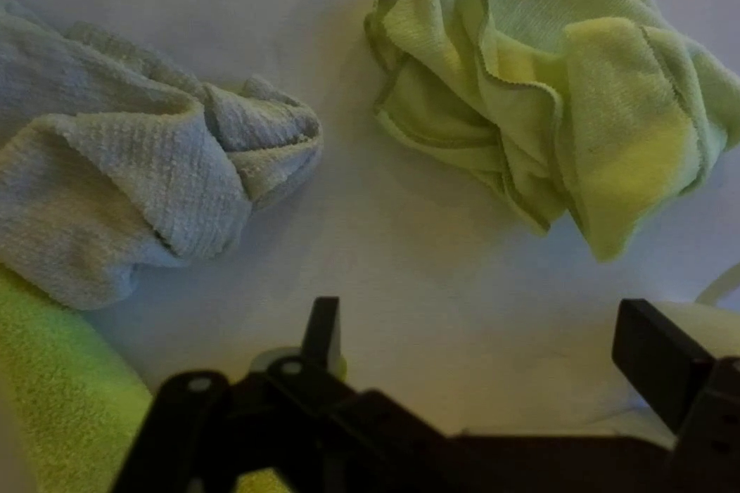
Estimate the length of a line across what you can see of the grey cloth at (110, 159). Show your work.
Real span: about 13.7 cm
Edges: (65, 304), (145, 49)
Apparent span = sqrt((145 - 65)^2 + (304 - 49)^2) = 267 px
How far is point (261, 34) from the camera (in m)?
0.300
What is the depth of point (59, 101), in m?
0.249
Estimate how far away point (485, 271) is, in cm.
33.9
